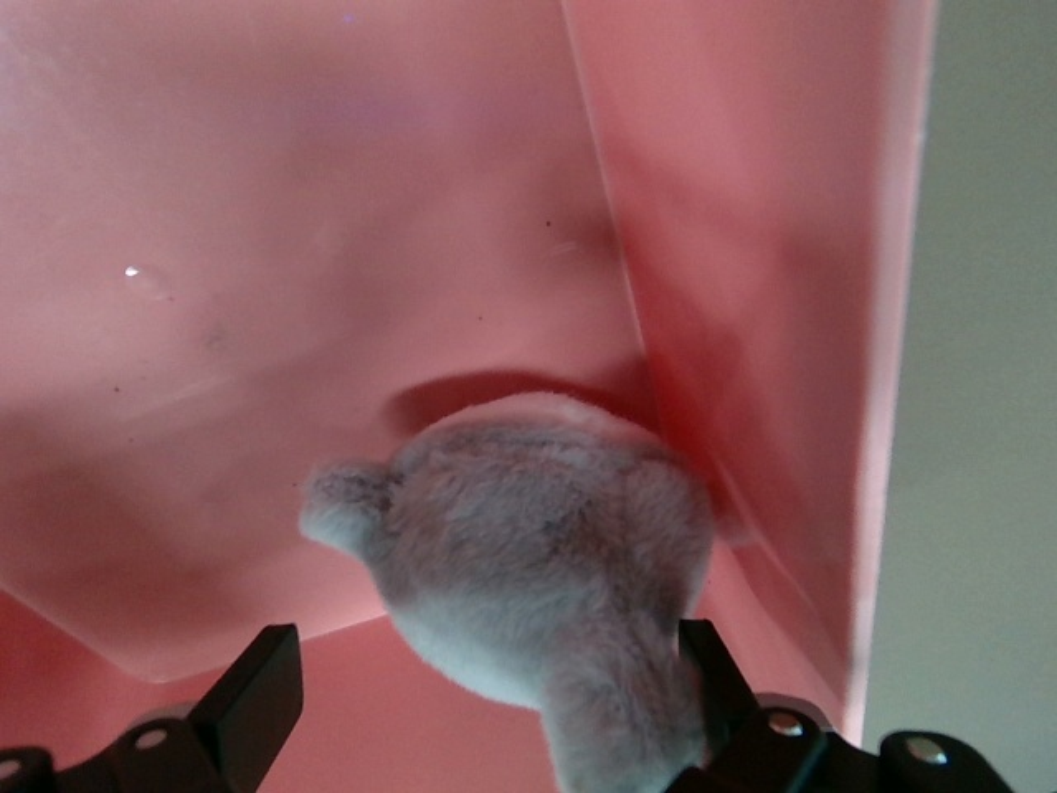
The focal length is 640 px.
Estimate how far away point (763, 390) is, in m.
0.104
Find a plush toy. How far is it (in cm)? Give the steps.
Location: (534, 536)
Edges: (423, 431), (698, 705)
Size in pixels = √((698 - 423)² + (705 - 431)²) = 388 px
Actual size ≈ 8.4 cm
Distance = focal length · actual size / size in pixels = 640 · 8.4 / 388 = 13.9 cm
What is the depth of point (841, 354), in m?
0.075
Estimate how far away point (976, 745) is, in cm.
44.1
